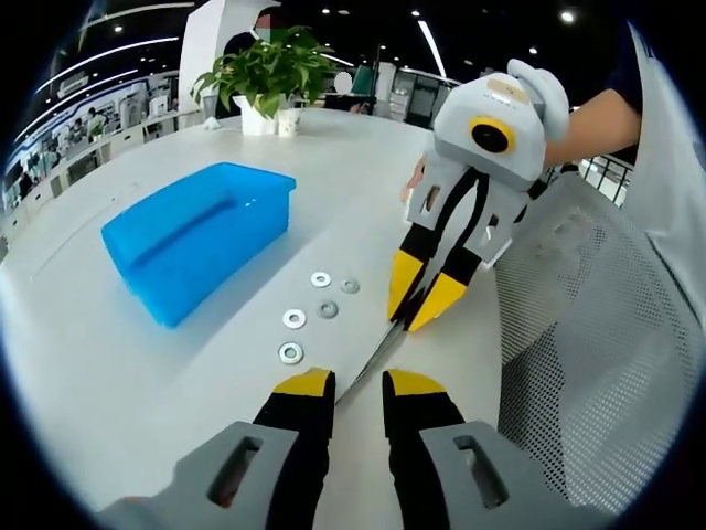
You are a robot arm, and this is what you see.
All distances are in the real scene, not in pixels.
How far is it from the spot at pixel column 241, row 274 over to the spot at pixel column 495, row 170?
206 mm
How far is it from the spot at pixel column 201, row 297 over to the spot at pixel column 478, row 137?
213 mm
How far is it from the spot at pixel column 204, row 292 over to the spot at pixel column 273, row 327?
61 mm
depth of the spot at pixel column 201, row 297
145 mm
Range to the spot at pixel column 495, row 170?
125 mm
